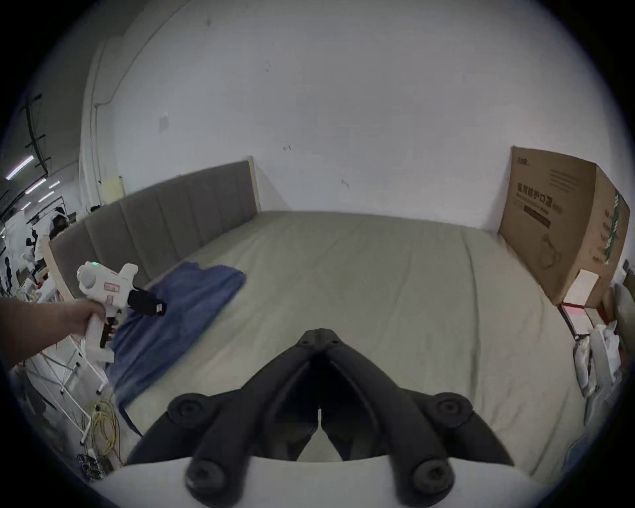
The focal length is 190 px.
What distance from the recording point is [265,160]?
3.437 ft

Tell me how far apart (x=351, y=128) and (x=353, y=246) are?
24.46 inches

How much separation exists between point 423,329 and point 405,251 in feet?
1.103

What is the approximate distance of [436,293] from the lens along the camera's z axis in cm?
42.0

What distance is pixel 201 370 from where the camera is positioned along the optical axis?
278 mm

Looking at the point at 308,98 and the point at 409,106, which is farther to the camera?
the point at 308,98

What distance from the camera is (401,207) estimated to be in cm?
91.4

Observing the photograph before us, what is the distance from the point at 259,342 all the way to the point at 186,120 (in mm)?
1762

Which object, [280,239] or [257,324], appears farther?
[280,239]

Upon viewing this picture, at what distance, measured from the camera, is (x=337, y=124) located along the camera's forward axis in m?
0.812

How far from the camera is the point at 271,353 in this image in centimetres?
32.2

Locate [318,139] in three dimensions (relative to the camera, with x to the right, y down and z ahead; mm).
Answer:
(5, -614, 884)

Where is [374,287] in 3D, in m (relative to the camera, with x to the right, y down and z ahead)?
(0.148, 0.086, 0.471)

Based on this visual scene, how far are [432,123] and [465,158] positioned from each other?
234 millimetres

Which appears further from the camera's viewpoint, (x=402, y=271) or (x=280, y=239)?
(x=280, y=239)

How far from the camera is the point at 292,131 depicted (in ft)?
2.956

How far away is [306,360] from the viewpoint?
7.9 cm

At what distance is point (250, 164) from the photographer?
105.5 cm

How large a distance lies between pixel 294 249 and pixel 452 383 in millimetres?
614

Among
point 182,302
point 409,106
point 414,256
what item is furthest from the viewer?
point 409,106

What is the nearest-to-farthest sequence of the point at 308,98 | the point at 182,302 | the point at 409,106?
the point at 182,302 → the point at 409,106 → the point at 308,98

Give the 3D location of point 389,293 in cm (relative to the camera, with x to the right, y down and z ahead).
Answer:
(18.1, 9.8, 44.5)

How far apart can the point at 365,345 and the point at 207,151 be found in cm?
157.3
